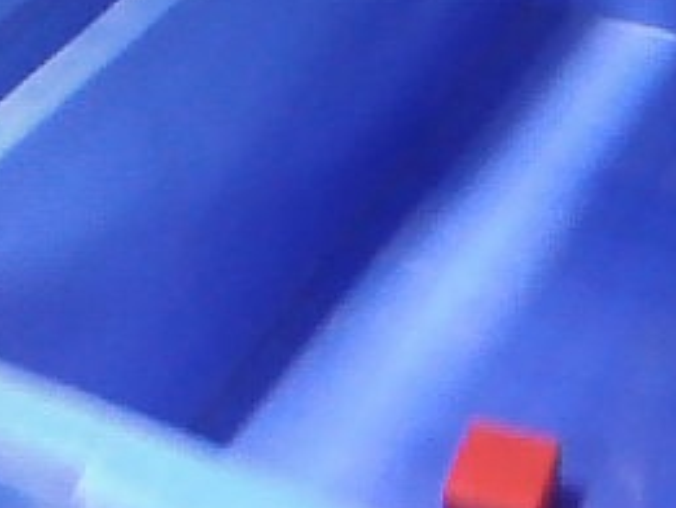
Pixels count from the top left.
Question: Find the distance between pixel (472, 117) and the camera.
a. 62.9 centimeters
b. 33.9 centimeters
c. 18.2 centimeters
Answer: a

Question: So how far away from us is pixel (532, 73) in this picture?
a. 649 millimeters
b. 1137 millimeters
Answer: a

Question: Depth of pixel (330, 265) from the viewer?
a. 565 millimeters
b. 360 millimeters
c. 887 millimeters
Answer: a

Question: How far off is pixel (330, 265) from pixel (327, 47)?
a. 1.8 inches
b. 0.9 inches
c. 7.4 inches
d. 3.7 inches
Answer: d

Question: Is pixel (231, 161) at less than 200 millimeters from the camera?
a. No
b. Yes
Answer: a

